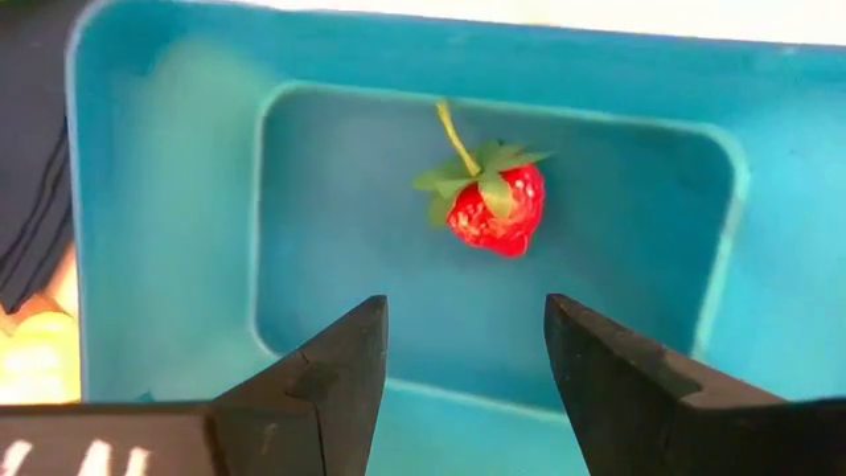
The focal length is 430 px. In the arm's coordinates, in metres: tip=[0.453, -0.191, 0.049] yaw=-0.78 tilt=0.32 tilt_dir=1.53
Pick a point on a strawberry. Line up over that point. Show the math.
Strawberry: pixel (493, 206)
Spot straight below the gripper: (489, 272)
Gap right in the image: about 0.004 m
Gap up in the image: about 0.025 m
Image right, in the arm's axes = (cos(yaw), sin(yaw)) = (cos(-0.78), sin(-0.78)) = (0.711, -0.703)
Image up, in the arm's axes = (-sin(yaw), cos(yaw)) = (0.703, 0.711)
Move = gap right * image right + gap up * image up = 0.004 * (0.711, -0.703) + 0.025 * (0.703, 0.711) = (0.020, 0.015) m
Goal = tip + move = (0.453, -0.191) + (0.020, 0.015) = (0.473, -0.176) m
Length of the move = sqrt(0.020^2 + 0.015^2) = 0.025 m
Lined up to begin with (within 0.02 m)? 0.025 >= 0.02, so no
